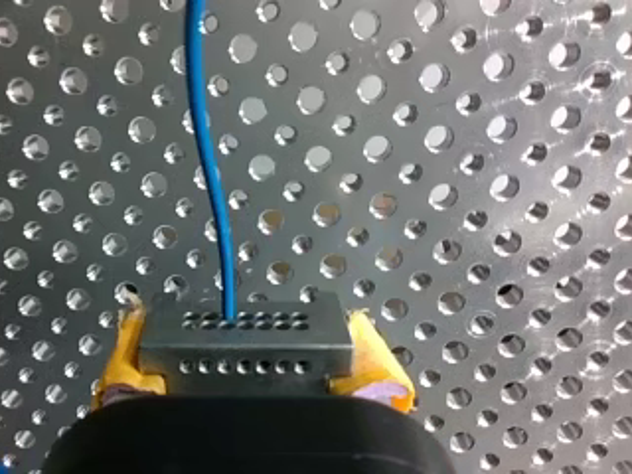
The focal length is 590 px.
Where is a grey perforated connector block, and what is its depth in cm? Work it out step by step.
Position in the image: (269, 354)
Opposite edges: (141, 345), (350, 345)
Size in pixels = 350 - 141 = 209 px
True size ≈ 4.0 cm
Distance from the camera = focal length × true size / size in pixels = 590 × 4.0 / 209 = 11.3 cm
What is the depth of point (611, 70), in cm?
18.9
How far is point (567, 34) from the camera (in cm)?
18.7
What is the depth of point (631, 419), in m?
0.227
